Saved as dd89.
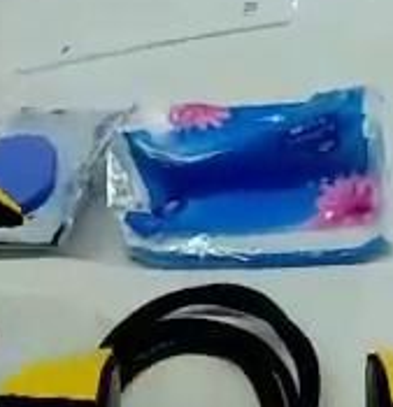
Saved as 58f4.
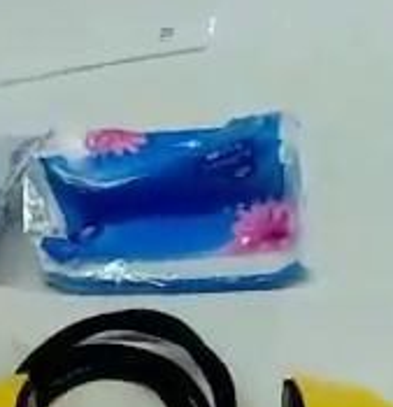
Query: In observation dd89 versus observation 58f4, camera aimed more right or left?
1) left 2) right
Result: 1
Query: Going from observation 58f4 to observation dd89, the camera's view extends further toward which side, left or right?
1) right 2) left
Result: 2
